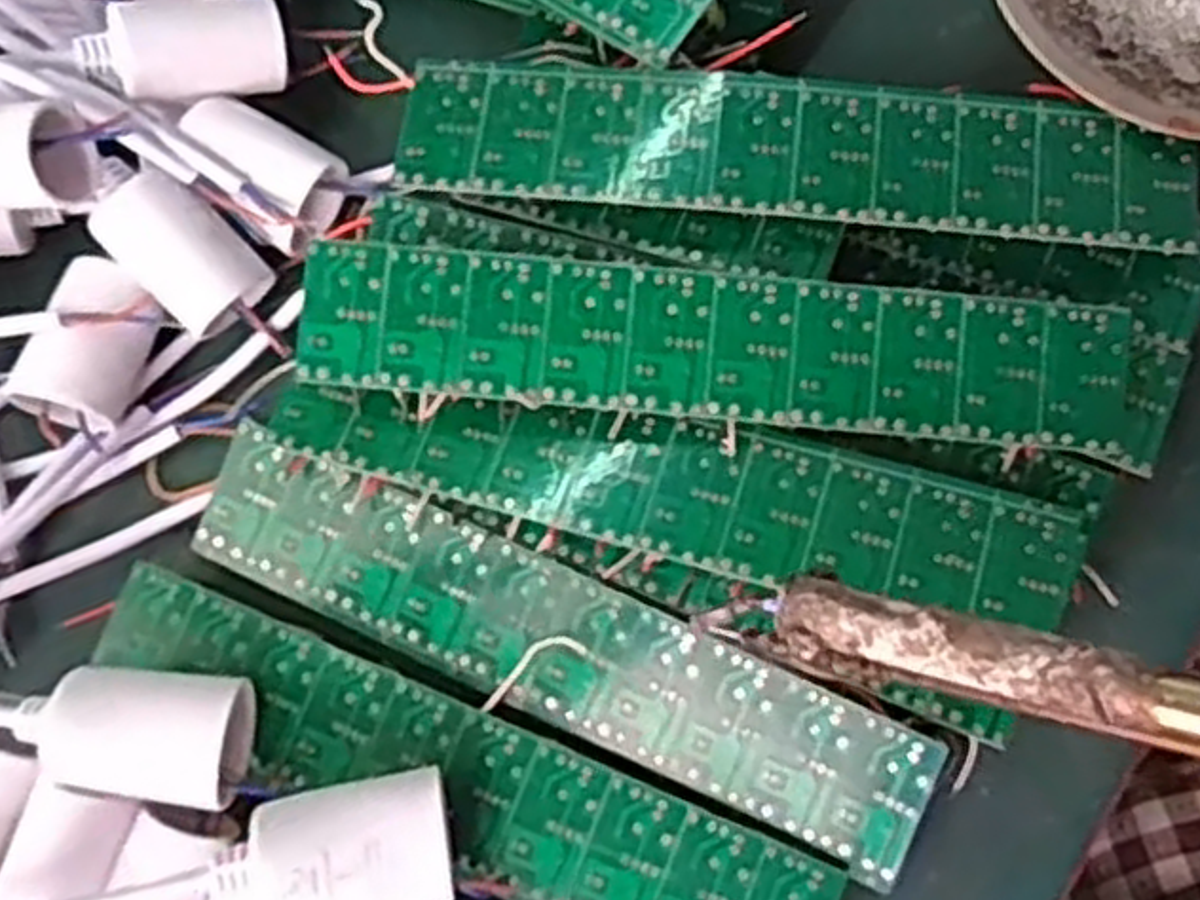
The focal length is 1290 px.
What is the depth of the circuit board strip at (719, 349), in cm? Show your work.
Endpoints: (303, 311), (1134, 387)
True size ≈ 20.9 cm
Size in pixels = √((1134 - 303)² + (387 - 311)²) = 834 px
Distance from the camera = focal length × true size / size in pixels = 1290 × 20.9 / 834 = 32.3 cm
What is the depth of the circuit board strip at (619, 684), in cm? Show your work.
Endpoints: (217, 478), (920, 822)
True size ≈ 20.1 cm
Size in pixels = √((920 - 217)² + (822 - 478)²) = 783 px
Distance from the camera = focal length × true size / size in pixels = 1290 × 20.1 / 783 = 33.1 cm
